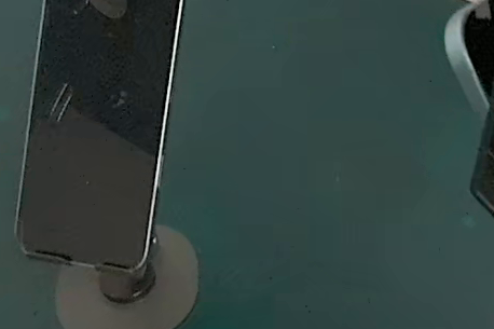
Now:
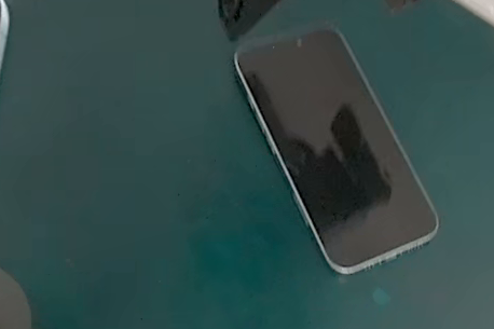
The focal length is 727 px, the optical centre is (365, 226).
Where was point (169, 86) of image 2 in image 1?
[283, 97]
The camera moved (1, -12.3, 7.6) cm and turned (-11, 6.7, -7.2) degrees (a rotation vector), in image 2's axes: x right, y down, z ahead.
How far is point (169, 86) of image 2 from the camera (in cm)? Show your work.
In image 1: (283, 97)
Lens distortion: small, but non-square pixels can throw off triangulation
Estimated depth ≈ 41.9 cm
